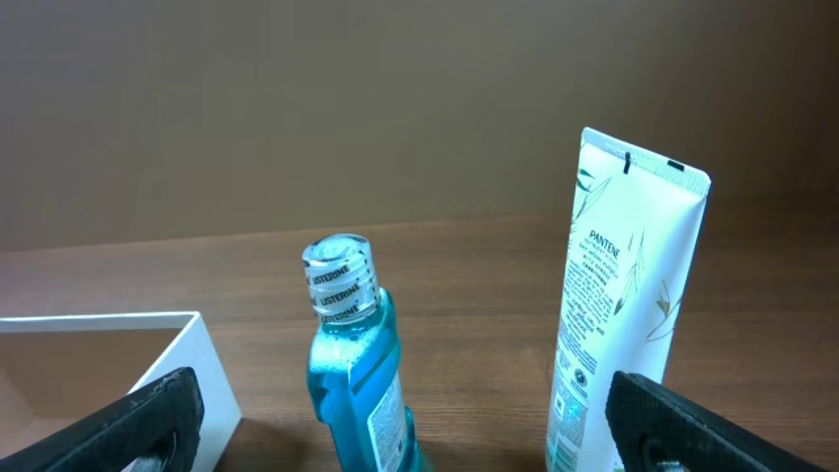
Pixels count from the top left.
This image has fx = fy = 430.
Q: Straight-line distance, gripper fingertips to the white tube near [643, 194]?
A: 11.1 cm away.
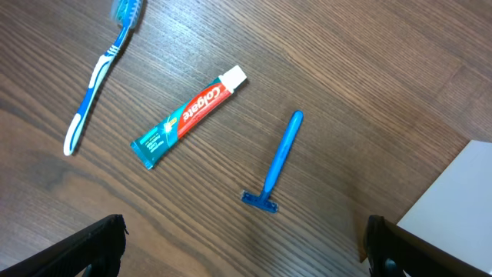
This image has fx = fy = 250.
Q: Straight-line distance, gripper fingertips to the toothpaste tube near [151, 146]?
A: 19.7 cm away.
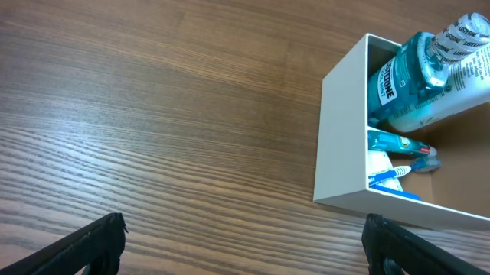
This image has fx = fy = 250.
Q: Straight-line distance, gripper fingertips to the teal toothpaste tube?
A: 28.5 cm away.
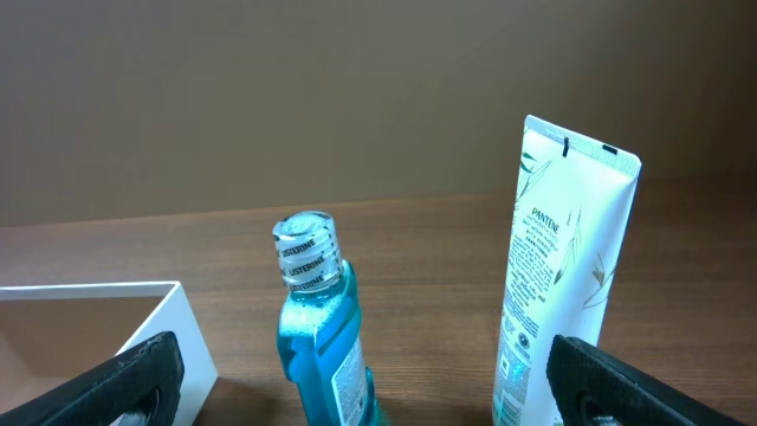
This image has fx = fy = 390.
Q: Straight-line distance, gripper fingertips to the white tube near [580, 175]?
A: 11.2 cm away.
